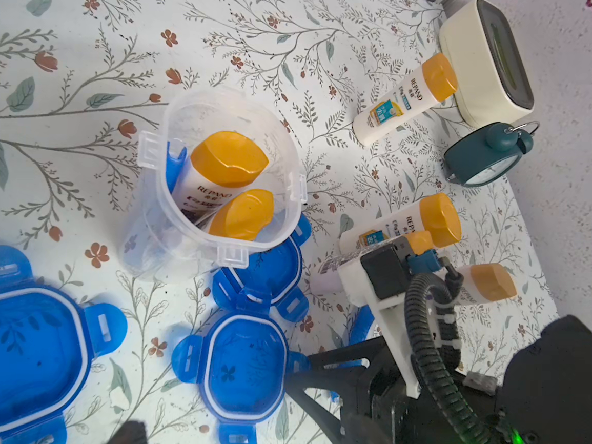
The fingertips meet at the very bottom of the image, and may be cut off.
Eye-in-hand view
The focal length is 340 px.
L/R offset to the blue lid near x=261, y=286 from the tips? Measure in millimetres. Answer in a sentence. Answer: Lining my fingers up with the blue lid near x=261, y=286 takes a sideways move of 4 mm to the right.
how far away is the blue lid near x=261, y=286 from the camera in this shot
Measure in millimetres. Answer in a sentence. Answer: The blue lid near x=261, y=286 sits 307 mm from the camera.
